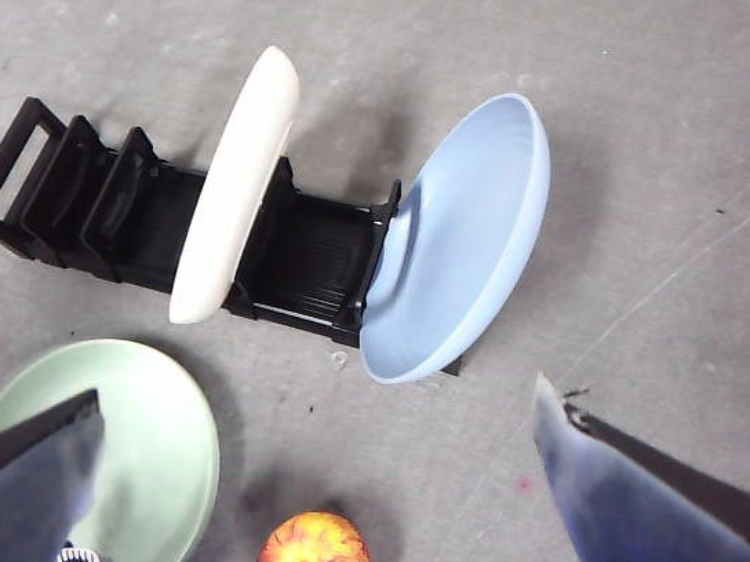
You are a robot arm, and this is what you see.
Query: Please give the horizontal and the vertical move that line up the jaws with the apple located at (308, 553). Answer in cm. Format: JSON Positive means right and down.
Result: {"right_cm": -1.0, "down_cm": 20.9}
Query: Is the blue plate located at (459, 234) at a distance of less than 60 cm from the tips of the gripper fingers? Format: JSON
Result: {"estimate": true}
Query: Please tell me the depth of the cream-white plate located at (239, 186) as seen from the camera. Answer in cm. Format: JSON
Result: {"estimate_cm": 34.1}
Query: Tell me how much farther the gripper must advance to line up with the rack located at (123, 207). Answer in cm. Format: JSON
Result: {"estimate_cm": 40.5}
Query: Moving forward 9 cm along where it's aimed, does the hand stay short of the apple located at (308, 553)? Format: JSON
Result: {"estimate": true}
